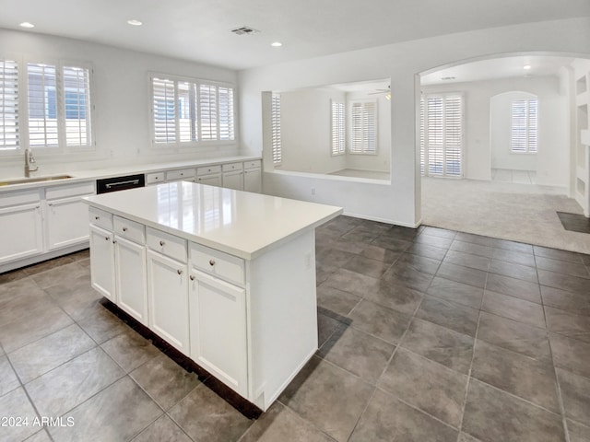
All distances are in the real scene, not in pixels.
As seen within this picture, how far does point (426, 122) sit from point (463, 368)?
30.0 feet

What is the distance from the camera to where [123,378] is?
6.57ft

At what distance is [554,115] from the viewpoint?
8.05 metres

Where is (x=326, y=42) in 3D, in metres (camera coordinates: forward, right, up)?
(4.68, 0.44, 2.48)

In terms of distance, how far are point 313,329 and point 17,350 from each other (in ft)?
6.58

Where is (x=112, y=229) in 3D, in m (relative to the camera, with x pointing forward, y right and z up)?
(2.54, -1.38, -0.07)

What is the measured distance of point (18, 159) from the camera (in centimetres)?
402

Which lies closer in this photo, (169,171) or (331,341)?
(331,341)

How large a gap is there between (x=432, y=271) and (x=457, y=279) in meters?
0.27

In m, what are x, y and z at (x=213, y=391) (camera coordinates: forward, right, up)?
(1.91, -0.46, -0.97)

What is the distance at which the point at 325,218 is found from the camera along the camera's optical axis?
2088 mm

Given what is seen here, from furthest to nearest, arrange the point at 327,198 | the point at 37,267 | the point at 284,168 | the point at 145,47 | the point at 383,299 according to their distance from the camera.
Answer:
the point at 284,168 > the point at 327,198 > the point at 145,47 > the point at 37,267 > the point at 383,299

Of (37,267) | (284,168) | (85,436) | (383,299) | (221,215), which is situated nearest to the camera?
(85,436)

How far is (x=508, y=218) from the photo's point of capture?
5.50 metres

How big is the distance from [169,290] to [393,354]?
1.50 m

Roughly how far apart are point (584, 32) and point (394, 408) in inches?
172

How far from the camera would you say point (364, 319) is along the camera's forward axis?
104 inches

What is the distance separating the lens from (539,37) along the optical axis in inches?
150

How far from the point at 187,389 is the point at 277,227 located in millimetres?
1063

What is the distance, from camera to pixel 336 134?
419 inches

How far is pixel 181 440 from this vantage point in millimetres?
1589

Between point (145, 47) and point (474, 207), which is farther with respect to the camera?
point (474, 207)

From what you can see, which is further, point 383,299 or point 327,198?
point 327,198
